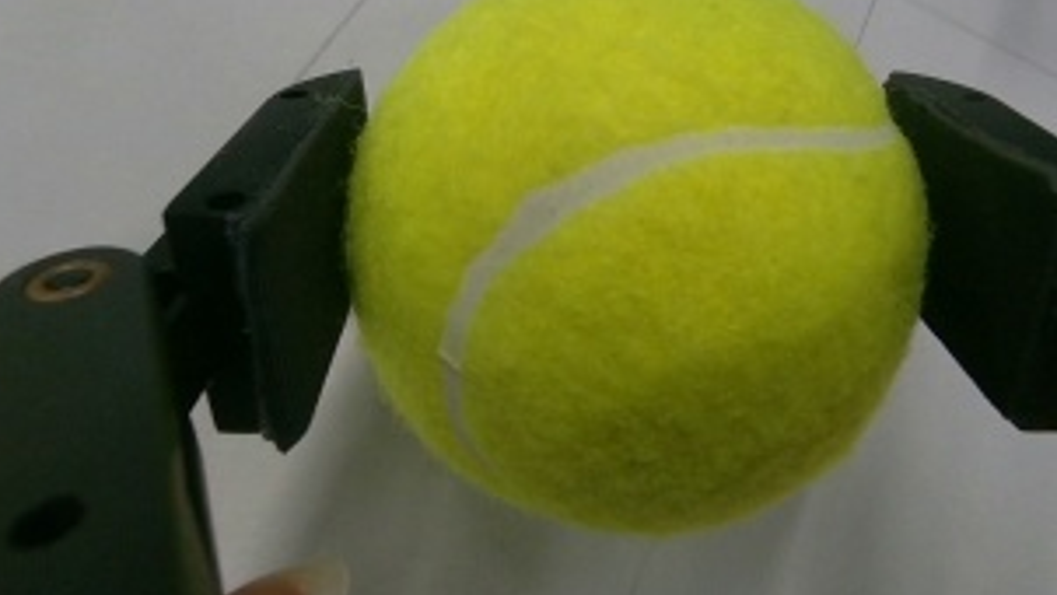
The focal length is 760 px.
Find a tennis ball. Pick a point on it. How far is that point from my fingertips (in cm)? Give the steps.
Where the fingertips would meet: pixel (607, 156), depth ≈ 10.8 cm
Tennis ball: pixel (638, 229), depth ≈ 7.3 cm
Ahead = object depth - fingertip depth = 7.3 - 10.8 = -3.5 cm
Right of the fingertips ≈ 0.1 cm
Down from the fingertips ≈ 0.8 cm
Distance = √(ahead² + right² + down²) = √((-3.5)² + 0.1² + 0.8²) = 3.6 cm
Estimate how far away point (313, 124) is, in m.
0.092
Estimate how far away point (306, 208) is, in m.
0.086
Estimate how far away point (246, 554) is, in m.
0.108
